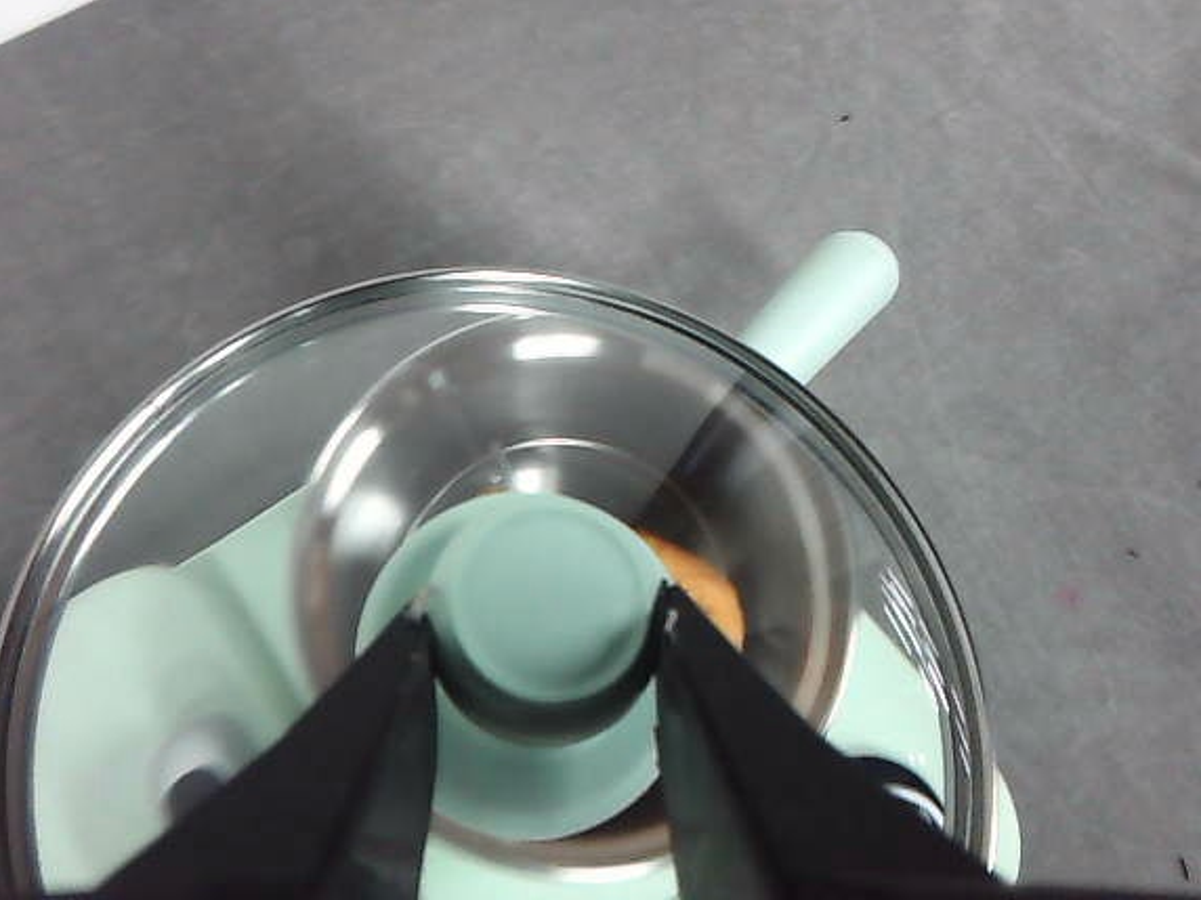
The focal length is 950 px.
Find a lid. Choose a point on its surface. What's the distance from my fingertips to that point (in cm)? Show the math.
Where the fingertips would meet: pixel (552, 626), depth ≈ 12.3 cm
Lid: pixel (334, 468), depth ≈ 17.9 cm
Forward = object depth - fingertip depth = 17.9 - 12.3 = 5.6 cm
Right of the fingertips ≈ -4.0 cm
Down from the fingertips ≈ -1.6 cm
Distance = √(forward² + right² + down²) = √(5.6² + (-4.0)² + (-1.6)²) = 7.1 cm
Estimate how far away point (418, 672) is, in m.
0.10
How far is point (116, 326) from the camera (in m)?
0.44
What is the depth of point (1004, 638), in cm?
40.2
